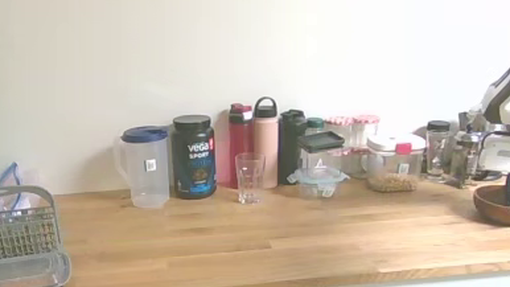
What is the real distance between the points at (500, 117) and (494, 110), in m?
0.024
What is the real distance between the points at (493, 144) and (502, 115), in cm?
13.5
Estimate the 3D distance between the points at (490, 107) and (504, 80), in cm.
8.1
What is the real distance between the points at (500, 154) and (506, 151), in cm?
1.5
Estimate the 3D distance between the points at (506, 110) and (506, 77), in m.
0.098
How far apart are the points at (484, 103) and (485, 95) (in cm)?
1.8
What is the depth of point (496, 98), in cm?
111.4
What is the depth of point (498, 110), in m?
1.143
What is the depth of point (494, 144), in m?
1.268
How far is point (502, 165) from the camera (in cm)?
128.1
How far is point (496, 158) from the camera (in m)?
1.279
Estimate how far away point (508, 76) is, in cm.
106.0
